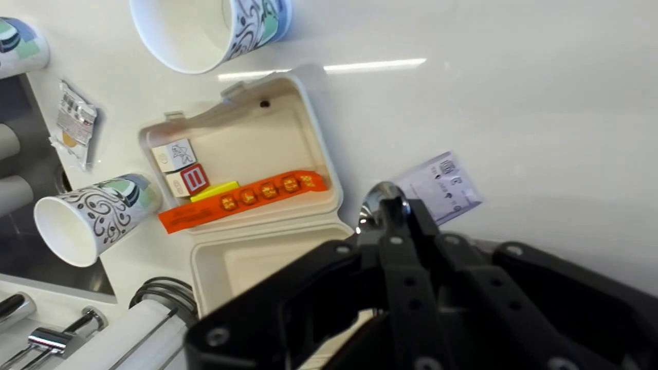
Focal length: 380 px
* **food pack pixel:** x=269, y=191
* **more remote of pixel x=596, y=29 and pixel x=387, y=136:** Pixel x=387, y=136.
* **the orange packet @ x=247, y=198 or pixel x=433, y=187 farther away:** The orange packet @ x=247, y=198.
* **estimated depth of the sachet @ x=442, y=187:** 35.6 centimetres.
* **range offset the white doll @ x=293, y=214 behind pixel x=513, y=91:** Not in this picture.
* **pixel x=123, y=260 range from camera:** 59.7 centimetres.
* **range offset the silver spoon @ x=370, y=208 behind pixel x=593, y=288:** 7.4 centimetres.
